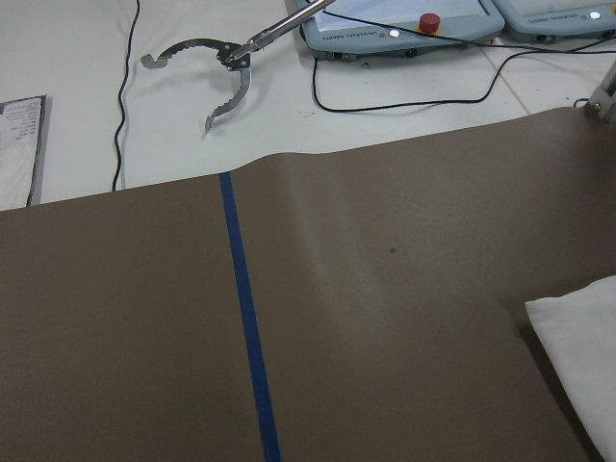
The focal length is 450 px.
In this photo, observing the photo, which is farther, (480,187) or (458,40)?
(458,40)

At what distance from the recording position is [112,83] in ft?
2.115

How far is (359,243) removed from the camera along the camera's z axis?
36.4 centimetres

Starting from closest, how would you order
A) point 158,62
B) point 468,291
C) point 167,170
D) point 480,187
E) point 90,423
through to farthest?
point 90,423 < point 468,291 < point 480,187 < point 167,170 < point 158,62

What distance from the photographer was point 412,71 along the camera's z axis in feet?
2.139

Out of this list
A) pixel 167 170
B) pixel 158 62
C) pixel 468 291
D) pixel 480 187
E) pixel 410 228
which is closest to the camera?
pixel 468 291

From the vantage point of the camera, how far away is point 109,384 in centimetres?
30.4

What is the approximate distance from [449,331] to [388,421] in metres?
0.078

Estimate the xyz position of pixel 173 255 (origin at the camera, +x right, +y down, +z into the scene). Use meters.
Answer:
(-0.108, 0.018, 0.360)

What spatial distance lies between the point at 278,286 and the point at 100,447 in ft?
0.513

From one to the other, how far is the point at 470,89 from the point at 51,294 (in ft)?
1.877

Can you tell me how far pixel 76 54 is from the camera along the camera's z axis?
0.682 meters

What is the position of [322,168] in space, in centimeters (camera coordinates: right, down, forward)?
(1.3, -5.9, 40.9)

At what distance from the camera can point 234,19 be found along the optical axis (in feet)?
2.393

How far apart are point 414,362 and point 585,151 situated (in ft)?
0.888

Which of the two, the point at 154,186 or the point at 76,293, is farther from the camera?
the point at 154,186

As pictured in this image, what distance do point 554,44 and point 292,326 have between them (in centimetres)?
63.9

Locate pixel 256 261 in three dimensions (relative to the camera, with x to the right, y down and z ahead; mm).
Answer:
(-41, 22, 355)

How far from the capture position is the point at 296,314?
1.082ft

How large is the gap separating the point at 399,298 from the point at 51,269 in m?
0.273

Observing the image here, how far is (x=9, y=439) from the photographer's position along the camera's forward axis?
0.932 ft

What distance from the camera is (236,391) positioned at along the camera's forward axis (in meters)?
0.300
